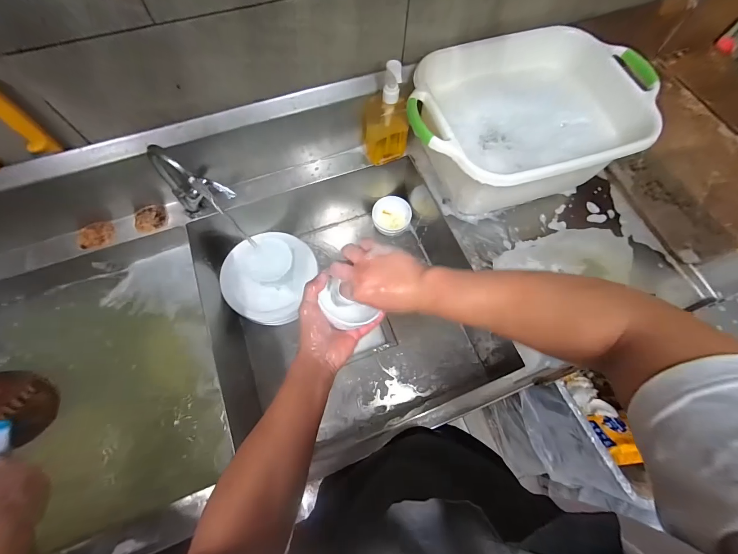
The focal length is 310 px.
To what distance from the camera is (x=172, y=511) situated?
504mm

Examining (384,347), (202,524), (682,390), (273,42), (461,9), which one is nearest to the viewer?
(682,390)

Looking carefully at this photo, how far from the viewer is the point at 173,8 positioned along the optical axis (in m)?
0.440

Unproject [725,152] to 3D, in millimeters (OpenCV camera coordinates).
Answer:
(838, -294, 735)

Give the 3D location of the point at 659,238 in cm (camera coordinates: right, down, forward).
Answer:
(62.6, -8.4, 67.2)

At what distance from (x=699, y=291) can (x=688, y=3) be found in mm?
711

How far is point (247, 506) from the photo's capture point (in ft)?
1.037

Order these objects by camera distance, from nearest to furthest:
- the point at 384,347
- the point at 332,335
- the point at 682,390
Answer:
the point at 682,390
the point at 332,335
the point at 384,347

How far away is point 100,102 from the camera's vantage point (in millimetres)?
511

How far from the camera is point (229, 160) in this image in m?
0.678

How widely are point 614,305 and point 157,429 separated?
779 millimetres

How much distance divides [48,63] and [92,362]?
54.6 cm

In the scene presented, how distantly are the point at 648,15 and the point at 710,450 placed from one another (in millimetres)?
1084

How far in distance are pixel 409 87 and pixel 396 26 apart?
10.1 centimetres

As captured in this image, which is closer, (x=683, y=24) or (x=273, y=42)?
(x=273, y=42)

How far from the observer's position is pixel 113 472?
0.589 meters

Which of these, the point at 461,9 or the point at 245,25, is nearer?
the point at 245,25

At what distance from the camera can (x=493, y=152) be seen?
0.649 metres

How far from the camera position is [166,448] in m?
0.613

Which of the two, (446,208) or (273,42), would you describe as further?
(446,208)

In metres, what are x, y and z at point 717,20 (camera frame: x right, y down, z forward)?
(0.918, -0.676, 0.824)

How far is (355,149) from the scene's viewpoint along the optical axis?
76.2 centimetres

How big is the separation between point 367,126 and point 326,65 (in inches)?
5.47
